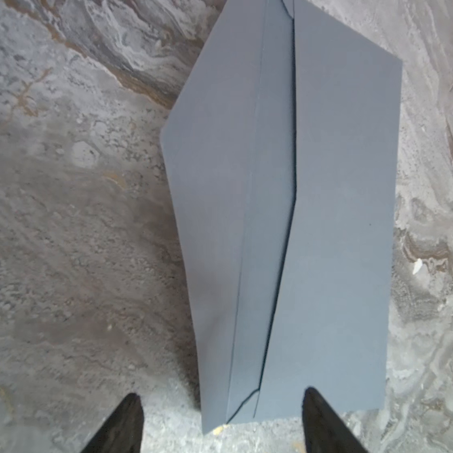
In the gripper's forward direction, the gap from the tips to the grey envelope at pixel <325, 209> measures 0.089m.
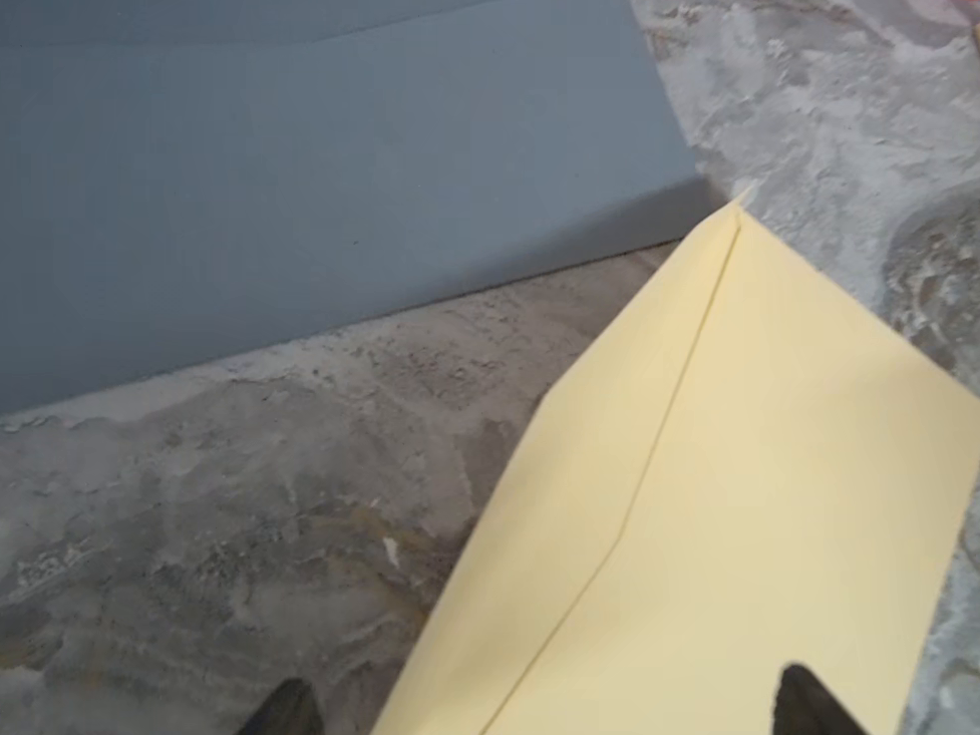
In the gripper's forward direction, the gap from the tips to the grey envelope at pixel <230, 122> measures 0.125m.
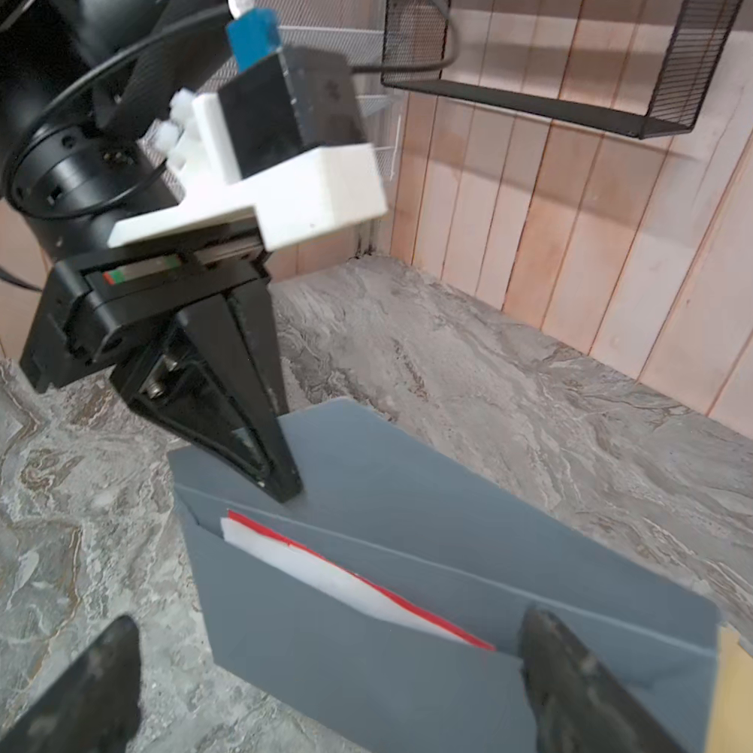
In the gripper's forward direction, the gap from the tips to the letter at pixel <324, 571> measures 0.077m.
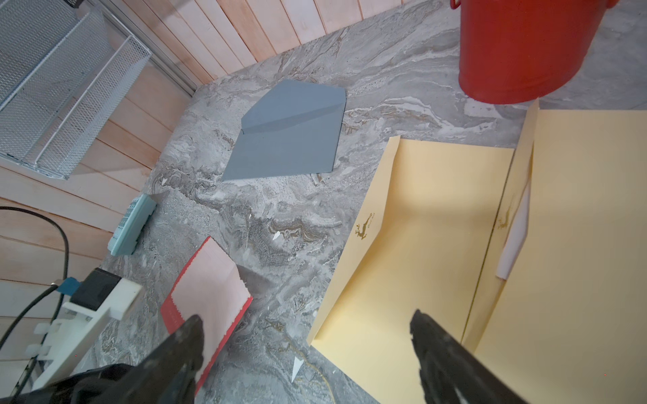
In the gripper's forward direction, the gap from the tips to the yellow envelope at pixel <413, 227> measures 0.118m.
